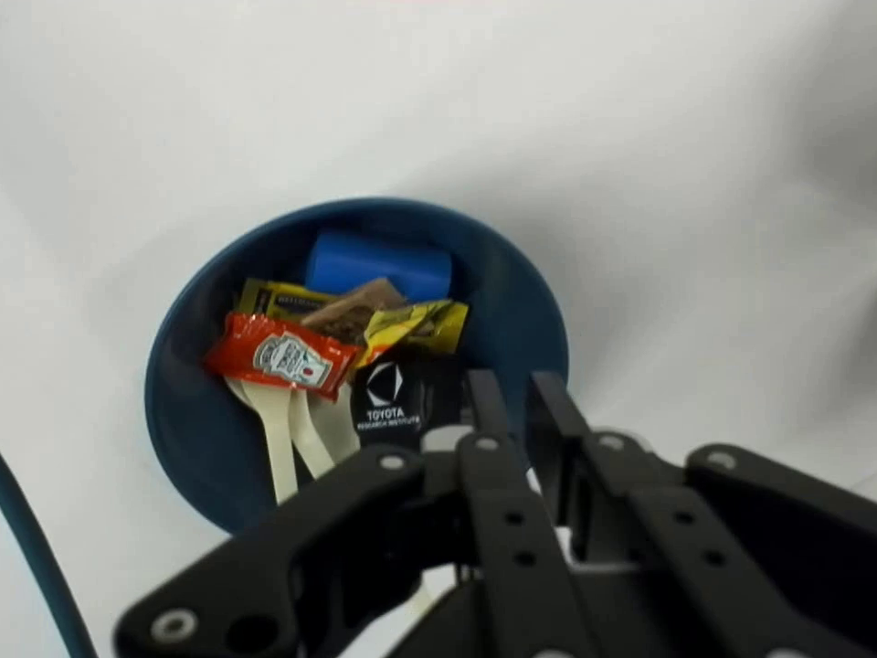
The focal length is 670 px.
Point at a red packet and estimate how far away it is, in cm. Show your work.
Location: (269, 353)
Opposite edges: (218, 341), (347, 367)
Span in the image = √((347 − 218)² + (367 − 341)²) = 132 px
Real span ≈ 5.6 cm
Depth = focal length × real span ÷ span in the image = 670 × 5.6 ÷ 132 = 28.4 cm
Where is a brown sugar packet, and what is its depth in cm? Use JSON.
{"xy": [339, 321], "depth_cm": 29.3}
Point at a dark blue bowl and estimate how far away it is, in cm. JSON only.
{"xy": [205, 428], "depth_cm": 29.4}
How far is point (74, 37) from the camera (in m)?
0.251
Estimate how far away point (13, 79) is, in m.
0.254
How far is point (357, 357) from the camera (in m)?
0.292
